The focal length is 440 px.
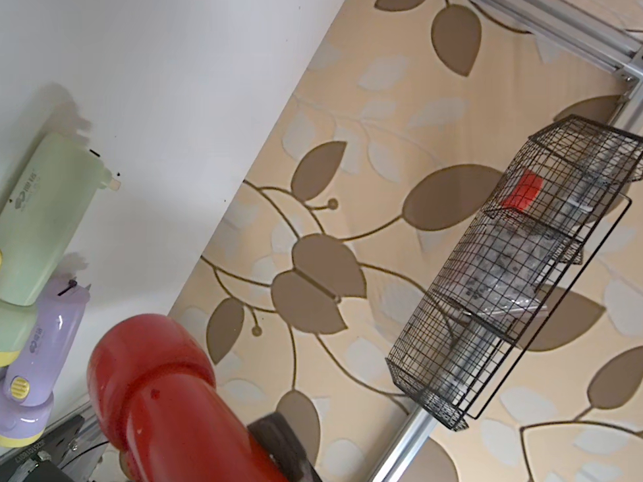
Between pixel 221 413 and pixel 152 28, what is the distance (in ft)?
0.762

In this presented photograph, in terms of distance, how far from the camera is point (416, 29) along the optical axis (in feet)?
2.351

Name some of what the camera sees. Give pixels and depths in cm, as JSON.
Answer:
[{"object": "flashlight", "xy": [201, 464], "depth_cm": 11.6}]

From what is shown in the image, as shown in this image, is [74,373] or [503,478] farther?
[503,478]

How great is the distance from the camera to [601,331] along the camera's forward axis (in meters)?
0.703

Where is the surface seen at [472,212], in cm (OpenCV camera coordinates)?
(21.9, -3.8, 71.3)

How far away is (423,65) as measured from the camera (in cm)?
71.6

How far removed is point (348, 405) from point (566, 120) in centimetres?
47.3

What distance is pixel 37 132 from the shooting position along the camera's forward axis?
0.711 feet

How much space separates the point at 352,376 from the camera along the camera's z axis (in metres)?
0.722

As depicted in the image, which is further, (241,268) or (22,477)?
(241,268)

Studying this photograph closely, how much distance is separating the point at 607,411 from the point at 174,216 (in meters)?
0.664

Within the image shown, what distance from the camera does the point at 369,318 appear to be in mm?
720

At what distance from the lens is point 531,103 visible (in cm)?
71.0

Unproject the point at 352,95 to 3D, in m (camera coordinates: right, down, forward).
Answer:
(0.042, -0.213, 0.720)

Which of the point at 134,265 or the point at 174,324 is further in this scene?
the point at 134,265

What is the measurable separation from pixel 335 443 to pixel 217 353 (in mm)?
237

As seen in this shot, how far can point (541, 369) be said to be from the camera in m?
0.705
